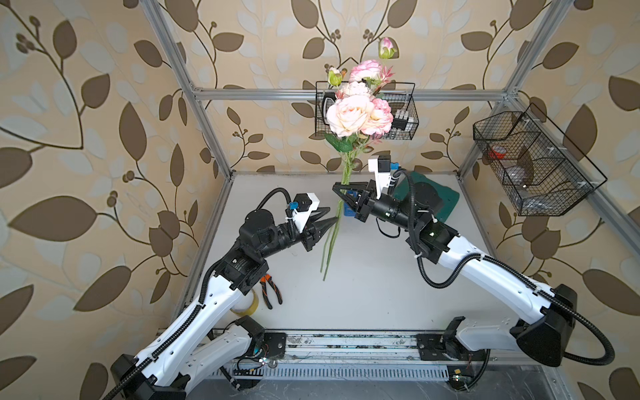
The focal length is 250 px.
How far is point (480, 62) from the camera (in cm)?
85.5
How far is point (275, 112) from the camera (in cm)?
101.4
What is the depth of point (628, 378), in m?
0.552
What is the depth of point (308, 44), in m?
0.820
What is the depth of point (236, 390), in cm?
68.1
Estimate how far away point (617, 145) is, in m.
0.591
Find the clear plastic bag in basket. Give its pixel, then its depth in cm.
(516, 175), 81.1 cm
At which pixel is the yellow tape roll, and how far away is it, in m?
(251, 309), 0.802 m
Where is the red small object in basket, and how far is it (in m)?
(492, 153), 0.828 m
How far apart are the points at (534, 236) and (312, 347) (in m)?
0.822
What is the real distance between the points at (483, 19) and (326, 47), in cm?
49.8
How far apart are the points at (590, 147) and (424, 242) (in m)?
0.563
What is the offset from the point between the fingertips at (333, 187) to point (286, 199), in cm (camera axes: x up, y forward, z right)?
-2.9, -6.0, -10.2
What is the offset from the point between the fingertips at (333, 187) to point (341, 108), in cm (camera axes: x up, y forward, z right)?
13.2, -15.2, 1.1
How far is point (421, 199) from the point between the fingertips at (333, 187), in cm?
20.4
